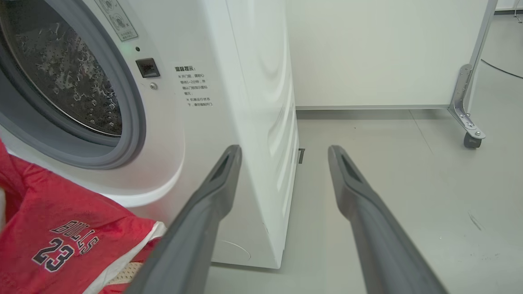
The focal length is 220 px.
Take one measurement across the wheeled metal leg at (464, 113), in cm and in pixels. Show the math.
True span: about 25.3 cm
Edge pixels: (458, 76), (471, 147)
Apparent span = sqrt((471 - 458)^2 + (147 - 76)^2) = 72 px
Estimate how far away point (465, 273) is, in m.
0.448
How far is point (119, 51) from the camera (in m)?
0.248
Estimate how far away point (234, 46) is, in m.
0.251
